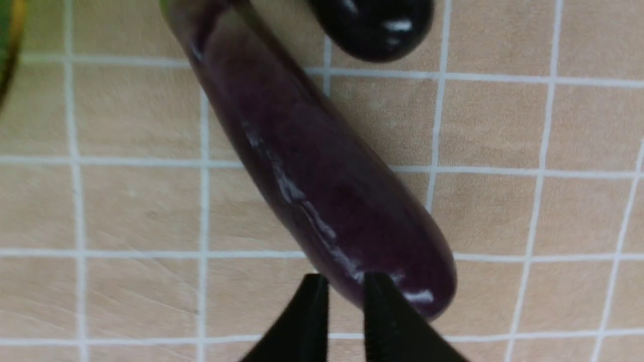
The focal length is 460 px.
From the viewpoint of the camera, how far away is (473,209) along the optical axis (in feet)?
0.686

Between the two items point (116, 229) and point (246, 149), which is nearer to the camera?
point (246, 149)

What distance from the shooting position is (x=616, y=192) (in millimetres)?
220

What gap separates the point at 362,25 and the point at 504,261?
132 mm

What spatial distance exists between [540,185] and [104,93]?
18.9 centimetres

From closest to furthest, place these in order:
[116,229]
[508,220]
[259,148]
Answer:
[259,148]
[116,229]
[508,220]

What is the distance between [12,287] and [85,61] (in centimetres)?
9.4

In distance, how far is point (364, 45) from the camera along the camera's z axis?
0.527ft

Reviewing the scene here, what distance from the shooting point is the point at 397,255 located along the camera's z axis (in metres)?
0.160

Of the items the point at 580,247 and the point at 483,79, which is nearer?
the point at 483,79

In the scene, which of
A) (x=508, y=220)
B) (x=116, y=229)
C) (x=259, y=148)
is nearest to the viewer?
(x=259, y=148)

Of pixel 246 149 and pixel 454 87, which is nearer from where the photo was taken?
pixel 246 149

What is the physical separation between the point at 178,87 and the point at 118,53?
2.4 cm

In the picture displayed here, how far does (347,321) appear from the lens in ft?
0.690

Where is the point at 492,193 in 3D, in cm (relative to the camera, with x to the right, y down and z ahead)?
(7.3, 0.2, 20.9)

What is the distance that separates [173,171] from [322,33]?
0.080 metres

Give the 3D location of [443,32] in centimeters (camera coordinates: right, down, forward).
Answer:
(4.6, -6.5, 18.9)

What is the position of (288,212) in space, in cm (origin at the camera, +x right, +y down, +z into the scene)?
(-1.5, 0.8, 16.1)

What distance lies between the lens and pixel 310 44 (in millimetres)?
181

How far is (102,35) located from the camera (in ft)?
0.546

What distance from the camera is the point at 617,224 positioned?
8.82 inches

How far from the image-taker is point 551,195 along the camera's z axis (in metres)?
0.214

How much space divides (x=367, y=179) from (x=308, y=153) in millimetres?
22
